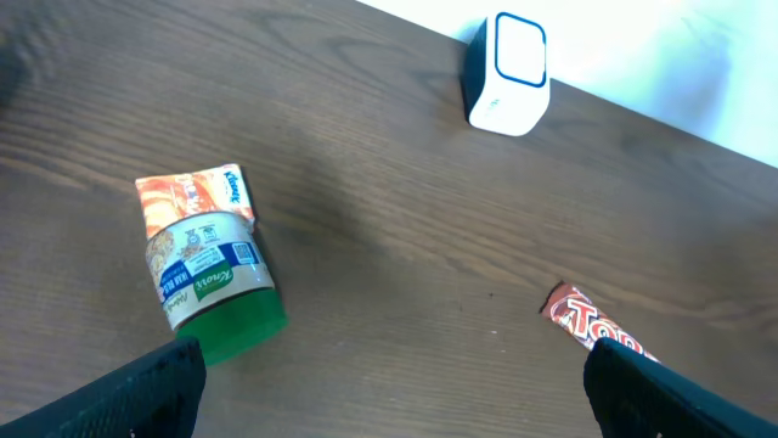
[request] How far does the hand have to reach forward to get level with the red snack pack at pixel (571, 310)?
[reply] Around 24 centimeters to go.
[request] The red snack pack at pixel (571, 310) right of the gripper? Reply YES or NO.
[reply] YES
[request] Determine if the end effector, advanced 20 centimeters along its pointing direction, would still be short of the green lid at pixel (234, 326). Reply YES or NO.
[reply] NO
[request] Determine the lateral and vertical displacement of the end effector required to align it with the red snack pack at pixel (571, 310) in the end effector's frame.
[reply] It's 18 centimeters right and 18 centimeters down.
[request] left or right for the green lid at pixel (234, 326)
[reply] Left, as far as I can tell.
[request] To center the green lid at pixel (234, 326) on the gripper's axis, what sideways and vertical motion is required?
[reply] Move 9 centimeters left and 9 centimeters down.
